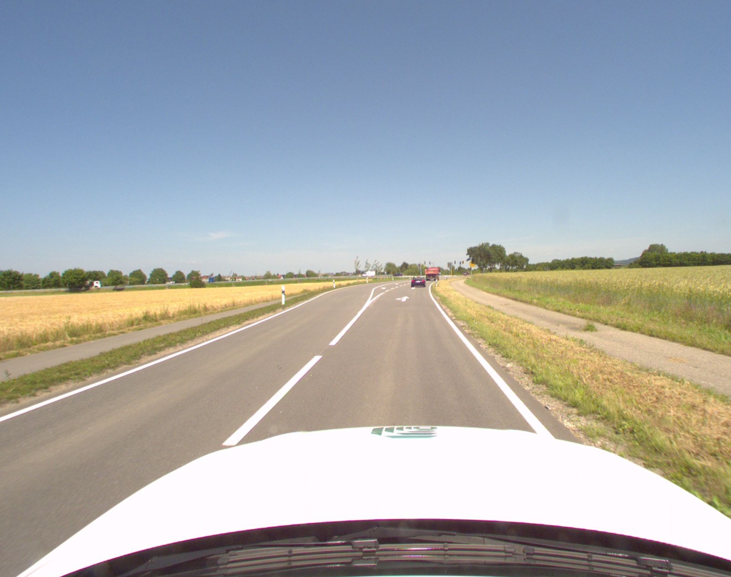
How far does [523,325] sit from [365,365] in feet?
20.7

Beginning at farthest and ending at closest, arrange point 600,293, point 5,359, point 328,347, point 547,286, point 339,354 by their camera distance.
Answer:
1. point 547,286
2. point 600,293
3. point 5,359
4. point 328,347
5. point 339,354

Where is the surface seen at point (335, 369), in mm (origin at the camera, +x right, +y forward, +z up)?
(-448, 6630, -1278)

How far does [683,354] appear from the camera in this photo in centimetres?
785

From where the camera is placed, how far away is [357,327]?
38.9 feet

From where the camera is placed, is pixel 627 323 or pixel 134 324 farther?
pixel 134 324

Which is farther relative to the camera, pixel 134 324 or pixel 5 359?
pixel 134 324

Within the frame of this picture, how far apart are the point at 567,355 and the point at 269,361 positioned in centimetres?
534

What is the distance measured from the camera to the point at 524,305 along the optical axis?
790 inches

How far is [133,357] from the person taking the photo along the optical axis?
8.11m

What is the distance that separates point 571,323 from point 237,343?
33.7ft

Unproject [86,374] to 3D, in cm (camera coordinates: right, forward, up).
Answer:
(-436, 683, -133)

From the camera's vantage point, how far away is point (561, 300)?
1915 centimetres

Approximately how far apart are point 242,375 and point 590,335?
348 inches

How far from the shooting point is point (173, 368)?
23.1 feet

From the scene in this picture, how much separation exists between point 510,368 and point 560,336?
158 inches

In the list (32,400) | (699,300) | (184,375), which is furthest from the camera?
(699,300)

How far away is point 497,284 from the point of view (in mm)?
40316

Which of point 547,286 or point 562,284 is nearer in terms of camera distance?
point 562,284

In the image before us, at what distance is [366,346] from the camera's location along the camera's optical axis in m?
8.59

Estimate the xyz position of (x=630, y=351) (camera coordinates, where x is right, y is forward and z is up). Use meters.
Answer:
(5.64, 8.18, -1.33)

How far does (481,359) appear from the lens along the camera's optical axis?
7.02m

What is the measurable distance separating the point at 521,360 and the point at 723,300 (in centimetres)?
824
